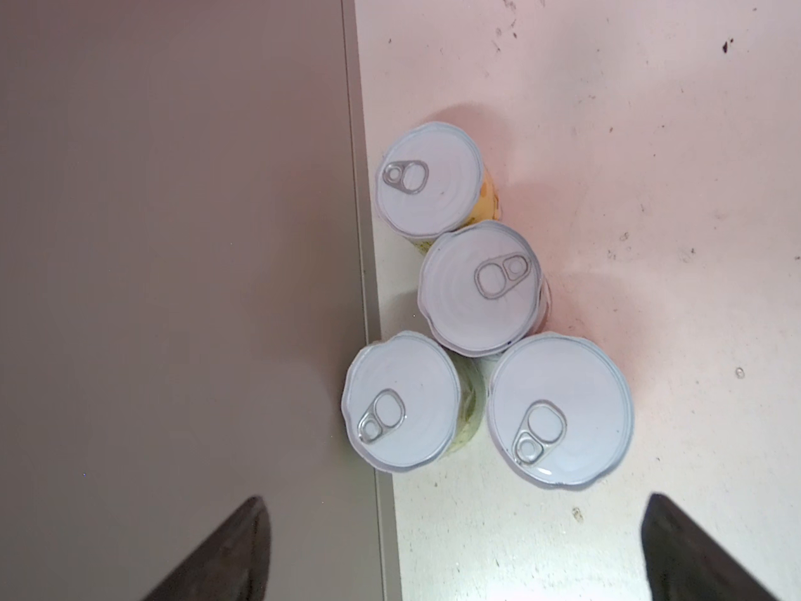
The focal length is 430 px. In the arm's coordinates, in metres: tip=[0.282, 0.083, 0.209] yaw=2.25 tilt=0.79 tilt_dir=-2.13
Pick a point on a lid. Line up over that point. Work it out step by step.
Lid: pixel (559, 406)
Going straight down, the gripper lands at: (529, 452)
Error right in the image ≈ 0.017 m
Error up in the image ≈ 0.021 m
Image right, in the arm's axes = (cos(yaw), sin(yaw)) = (cos(2.25), sin(2.25)) = (-0.628, 0.778)
Image up, in the arm's axes = (-sin(yaw), cos(yaw)) = (-0.778, -0.628)
Move = error right * image right + error up * image up = 0.017 * (-0.628, 0.778) + 0.021 * (-0.778, -0.628) = (-0.027, 0.000) m
Goal = tip + move = (0.282, 0.083) + (-0.027, 0.000) = (0.255, 0.083) m
Length of the move = sqrt((-0.027)^2 + 0.000^2) = 0.027 m
Already lined up (within 0.02 m)? 0.027 >= 0.02, so no
